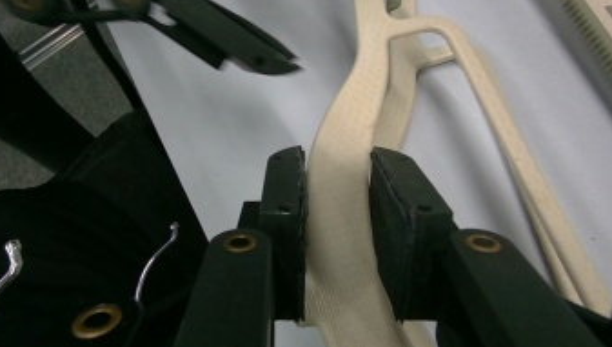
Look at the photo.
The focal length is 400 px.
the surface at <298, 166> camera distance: 9.1 cm
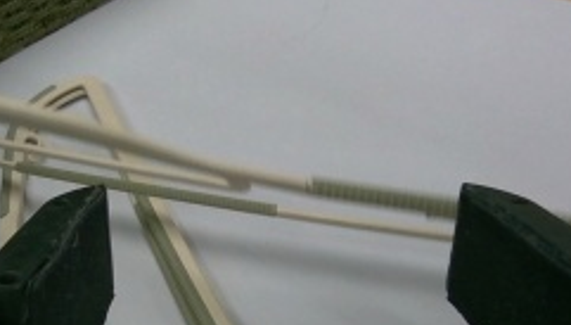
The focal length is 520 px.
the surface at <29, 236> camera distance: 7.6 cm
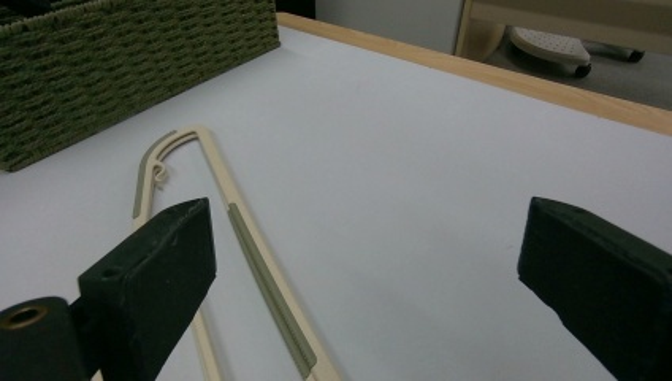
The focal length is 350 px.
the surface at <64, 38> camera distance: 32.8 cm
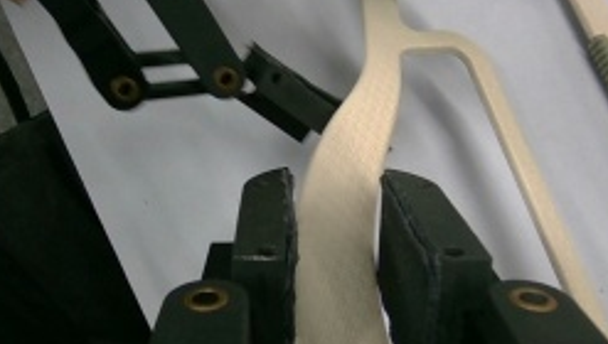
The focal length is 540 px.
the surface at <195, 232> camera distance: 16.0 cm
